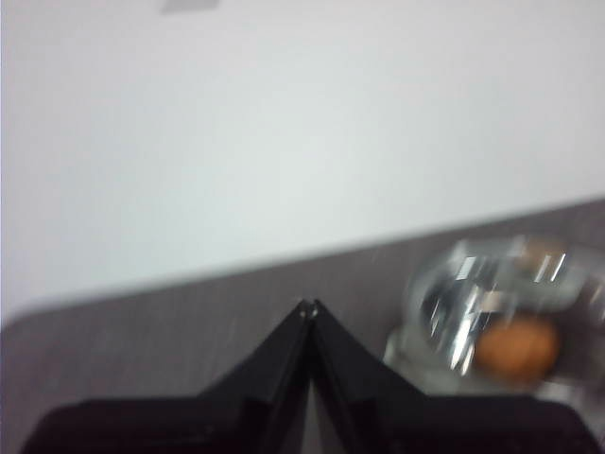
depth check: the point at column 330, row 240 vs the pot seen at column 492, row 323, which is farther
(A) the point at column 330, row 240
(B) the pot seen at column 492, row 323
A
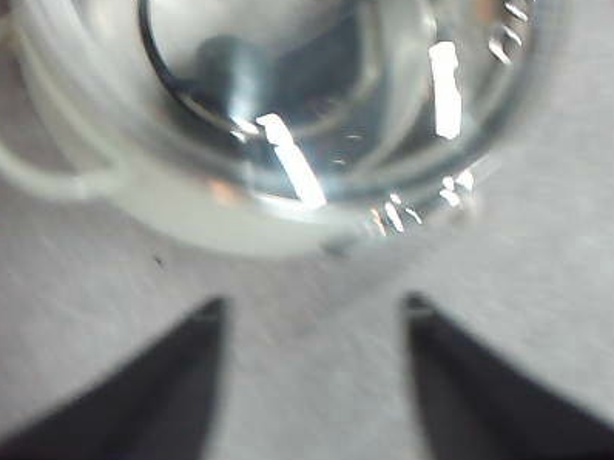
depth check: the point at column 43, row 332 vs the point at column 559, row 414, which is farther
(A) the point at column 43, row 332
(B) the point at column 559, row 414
A
